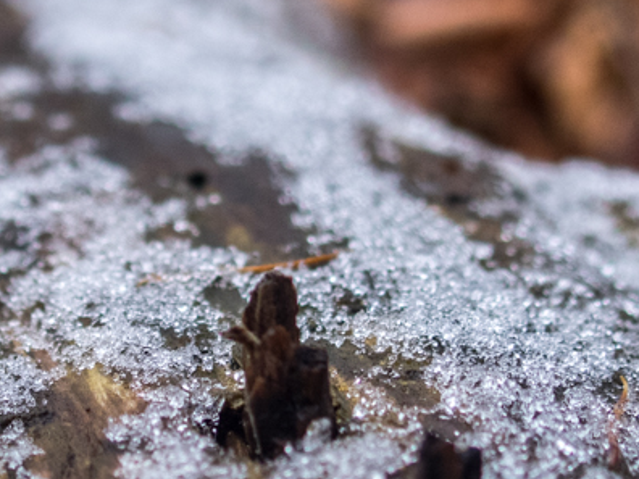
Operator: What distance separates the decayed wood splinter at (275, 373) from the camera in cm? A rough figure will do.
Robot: 16
